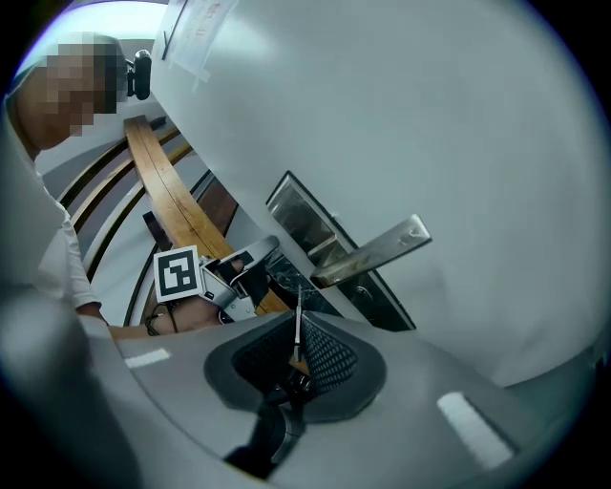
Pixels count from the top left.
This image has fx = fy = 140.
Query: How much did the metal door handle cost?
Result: I can't tell from a photo.
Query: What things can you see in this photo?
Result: I can see a person in a white shirt, a pale door with a metal handle and plate, curved wooden beams, a black-and-white square marker and a grey gripper.
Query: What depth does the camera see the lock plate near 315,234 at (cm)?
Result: 19.4 cm
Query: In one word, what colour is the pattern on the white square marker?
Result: Black
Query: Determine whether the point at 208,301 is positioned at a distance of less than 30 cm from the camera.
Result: Yes
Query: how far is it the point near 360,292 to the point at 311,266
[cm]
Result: 9.0 cm
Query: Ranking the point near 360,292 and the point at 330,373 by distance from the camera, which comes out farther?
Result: The point near 360,292
